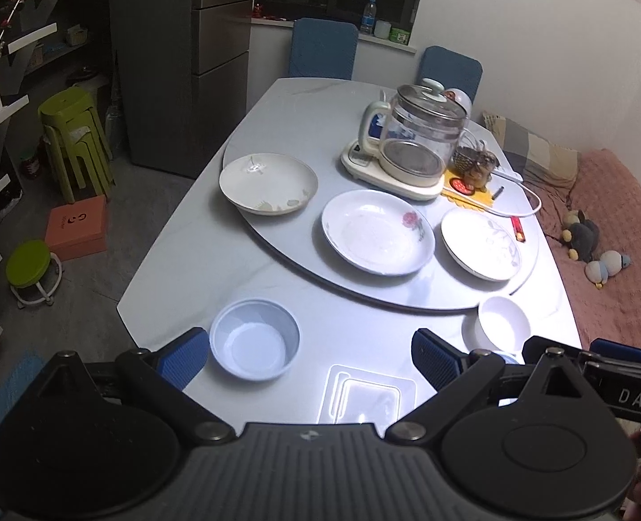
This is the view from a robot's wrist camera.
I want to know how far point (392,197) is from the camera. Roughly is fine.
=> Approximately 0.6 m
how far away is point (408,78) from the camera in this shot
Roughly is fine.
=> Approximately 1.7 m
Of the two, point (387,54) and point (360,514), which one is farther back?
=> Point (387,54)
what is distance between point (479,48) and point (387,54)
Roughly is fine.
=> Approximately 0.6 m
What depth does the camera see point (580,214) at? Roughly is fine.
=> Approximately 1.4 m
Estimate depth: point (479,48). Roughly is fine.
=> Approximately 1.5 m
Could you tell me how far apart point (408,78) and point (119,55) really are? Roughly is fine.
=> Approximately 1.7 m
